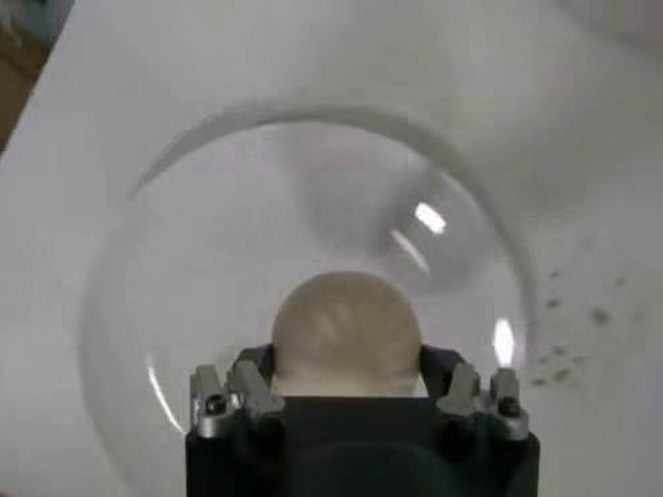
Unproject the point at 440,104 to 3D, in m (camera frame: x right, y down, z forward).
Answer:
(0.080, -0.105, 0.323)

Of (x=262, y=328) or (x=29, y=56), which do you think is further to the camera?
(x=29, y=56)

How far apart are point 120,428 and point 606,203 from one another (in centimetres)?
40.5

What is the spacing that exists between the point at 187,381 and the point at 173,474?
0.240 feet

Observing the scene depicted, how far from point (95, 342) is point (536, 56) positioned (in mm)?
381

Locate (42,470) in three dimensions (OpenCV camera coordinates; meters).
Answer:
(-0.226, 0.173, 0.338)

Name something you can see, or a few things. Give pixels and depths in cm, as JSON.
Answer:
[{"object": "plate", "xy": [161, 272], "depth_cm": 31.7}]

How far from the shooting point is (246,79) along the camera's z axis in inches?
12.28

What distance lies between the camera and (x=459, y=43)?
318 millimetres

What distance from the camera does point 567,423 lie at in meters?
0.364

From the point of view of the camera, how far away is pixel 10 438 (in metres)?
0.333

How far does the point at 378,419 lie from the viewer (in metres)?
0.154

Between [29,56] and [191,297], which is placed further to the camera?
[29,56]

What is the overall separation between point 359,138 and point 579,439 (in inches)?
12.06

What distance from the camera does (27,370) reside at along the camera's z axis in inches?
12.89

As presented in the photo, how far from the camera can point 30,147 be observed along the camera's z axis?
1.010 feet

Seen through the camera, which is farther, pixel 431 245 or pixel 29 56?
pixel 29 56

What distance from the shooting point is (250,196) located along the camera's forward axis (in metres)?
0.312
